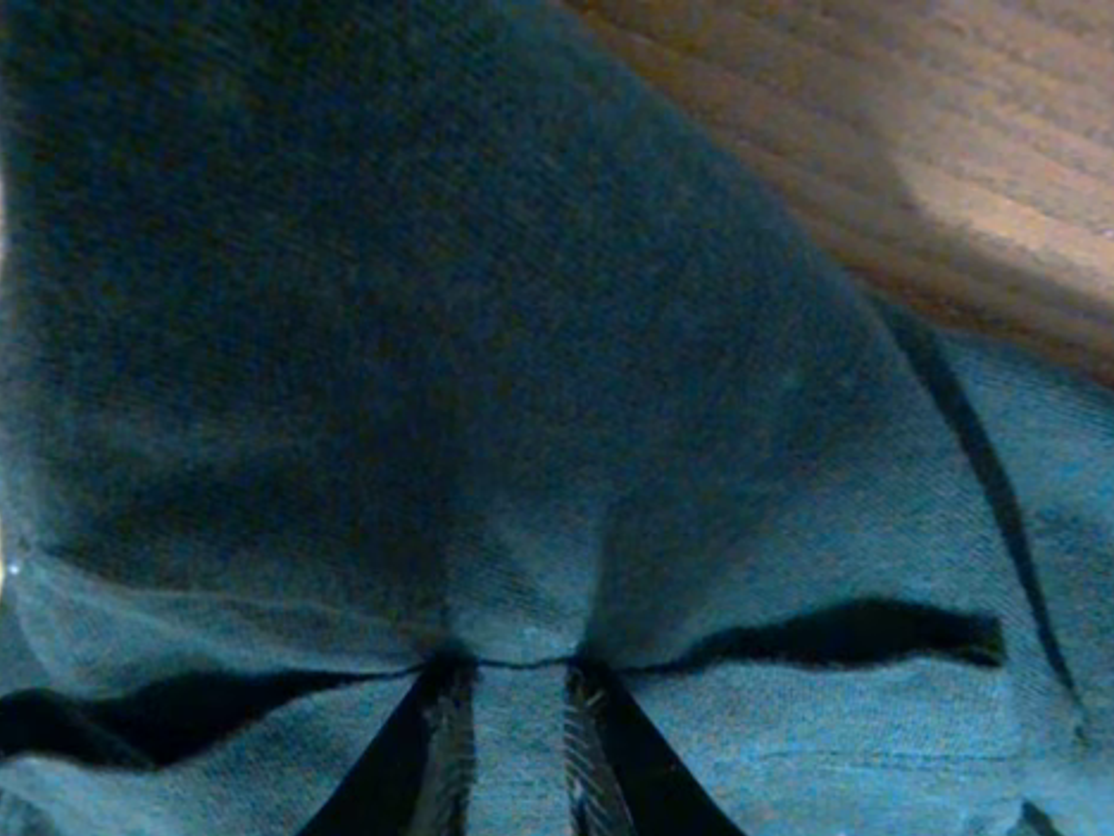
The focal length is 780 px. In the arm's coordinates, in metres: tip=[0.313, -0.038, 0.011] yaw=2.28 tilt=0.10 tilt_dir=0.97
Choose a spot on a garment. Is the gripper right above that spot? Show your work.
Garment: at (551, 544)
Going straight down, the gripper lands at: (508, 684)
Error right in the image ≈ 0.005 m
Error up in the image ≈ 0.022 m
Image right, in the arm's axes = (cos(yaw), sin(yaw)) = (cos(2.28), sin(2.28)) = (-0.651, 0.759)
Image up, in the arm's axes = (-sin(yaw), cos(yaw)) = (-0.759, -0.651)
Move = error right × image right + error up × image up = 0.005 × (-0.651, 0.759) + 0.022 × (-0.759, -0.651) = (-0.020, -0.011) m
New position = tip + move = (0.313, -0.038) + (-0.020, -0.011) = (0.293, -0.049) m
Length of the move = √((-0.020)² + (-0.011)²) = 0.023 m
Lined up (within 0.02 m)? 0.023 ≥ 0.02, so no
